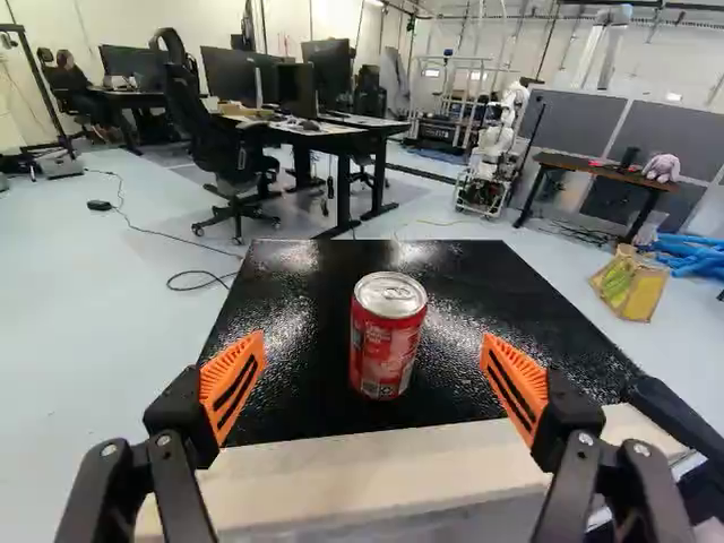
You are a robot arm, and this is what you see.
### Would a 9 cm slot accommodate the red-and-silver can widthwise?
yep

